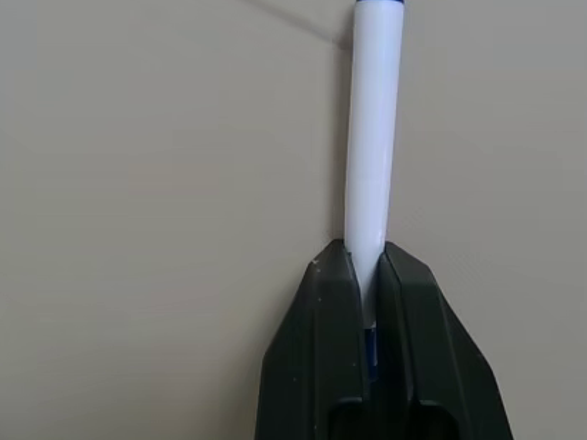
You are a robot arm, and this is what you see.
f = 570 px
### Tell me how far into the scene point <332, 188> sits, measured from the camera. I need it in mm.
138 mm

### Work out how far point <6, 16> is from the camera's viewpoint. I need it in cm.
13 cm

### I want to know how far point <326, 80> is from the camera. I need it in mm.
134 mm

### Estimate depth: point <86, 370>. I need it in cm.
14 cm

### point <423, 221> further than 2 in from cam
Yes

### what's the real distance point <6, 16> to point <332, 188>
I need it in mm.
85 mm

